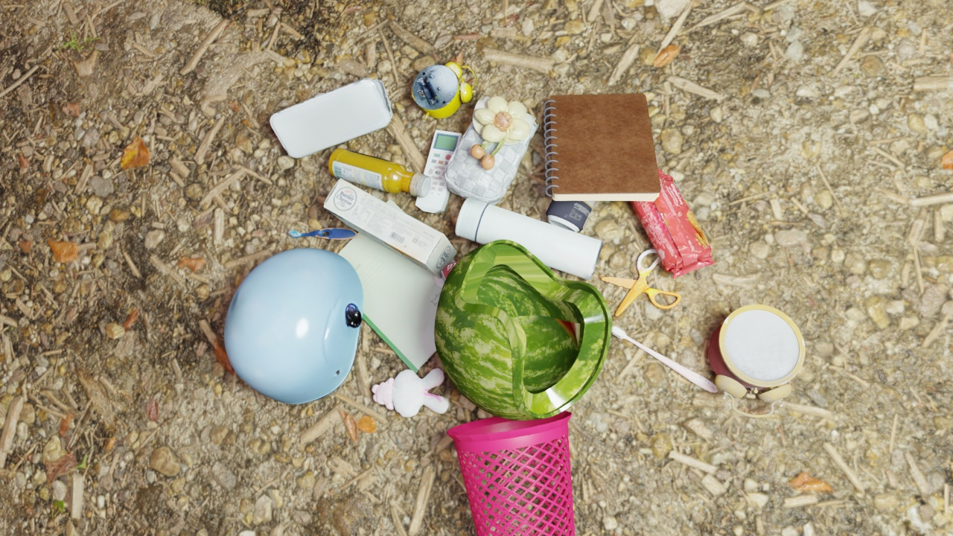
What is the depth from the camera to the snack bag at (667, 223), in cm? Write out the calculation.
Edges: (658, 170), (708, 265)
Real span across the line of sight ≈ 16.5 cm
Apparent span = √((708 - 658)² + (265 - 170)²) = 107 px
Focal length ≈ 680 px
Distance = focal length × real span / apparent span = 680 × 16.5 / 107 = 104.9 cm
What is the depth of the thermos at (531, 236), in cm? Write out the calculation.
Edges: (458, 214), (597, 260)
Real span across the line of sight ≈ 23.3 cm
Apparent span = √((597 - 458)² + (260 - 214)²) = 146 px
Distance = focal length × real span / apparent span = 680 × 23.3 / 146 = 108.5 cm
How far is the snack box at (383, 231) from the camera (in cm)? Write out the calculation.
Edges: (329, 192), (452, 260)
Real span across the line of sight ≈ 23.2 cm
Apparent span = √((452 - 329)² + (260 - 192)²) = 141 px
Distance = focal length × real span / apparent span = 680 × 23.2 / 141 = 111.9 cm
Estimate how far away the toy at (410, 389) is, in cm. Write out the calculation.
Edges: (371, 389), (442, 382)
Real span across the line of sight ≈ 11.6 cm
Apparent span = √((442 - 371)² + (389 - 382)²) = 71 px
Distance = focal length × real span / apparent span = 680 × 11.6 / 71 = 111.1 cm
